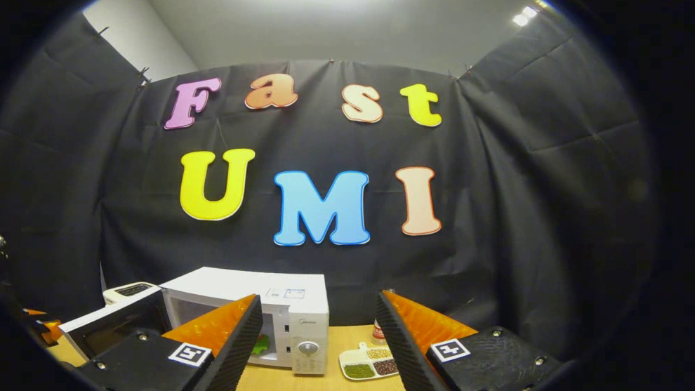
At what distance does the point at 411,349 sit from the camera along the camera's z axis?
0.078 m

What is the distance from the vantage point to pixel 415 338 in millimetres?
87

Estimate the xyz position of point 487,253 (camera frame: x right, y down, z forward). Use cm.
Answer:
(59.8, 26.1, 79.2)

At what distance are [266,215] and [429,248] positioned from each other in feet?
2.118

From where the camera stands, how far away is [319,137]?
2.838 ft

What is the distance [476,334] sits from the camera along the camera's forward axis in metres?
0.073

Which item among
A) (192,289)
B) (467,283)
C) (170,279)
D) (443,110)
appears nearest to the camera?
(192,289)

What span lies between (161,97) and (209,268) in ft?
3.311

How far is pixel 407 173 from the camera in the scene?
0.888 metres

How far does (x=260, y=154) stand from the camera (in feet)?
2.675

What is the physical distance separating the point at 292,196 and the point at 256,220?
166 millimetres

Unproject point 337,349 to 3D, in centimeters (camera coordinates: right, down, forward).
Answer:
(-1.0, 50.1, 50.8)

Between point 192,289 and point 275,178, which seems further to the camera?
point 275,178

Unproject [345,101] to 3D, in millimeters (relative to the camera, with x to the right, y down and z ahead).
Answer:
(4, -470, 919)

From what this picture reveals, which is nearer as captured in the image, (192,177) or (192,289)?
(192,289)

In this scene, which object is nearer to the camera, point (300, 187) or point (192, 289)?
point (192, 289)

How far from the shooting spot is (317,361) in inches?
14.59

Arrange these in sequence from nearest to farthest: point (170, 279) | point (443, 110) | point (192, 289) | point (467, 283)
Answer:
point (192, 289) → point (170, 279) → point (467, 283) → point (443, 110)

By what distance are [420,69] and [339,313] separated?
140.1cm

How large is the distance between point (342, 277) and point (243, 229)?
0.418 m

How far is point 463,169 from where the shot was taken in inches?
35.73

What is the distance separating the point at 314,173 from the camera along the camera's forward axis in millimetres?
835

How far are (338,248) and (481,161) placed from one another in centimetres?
75.0
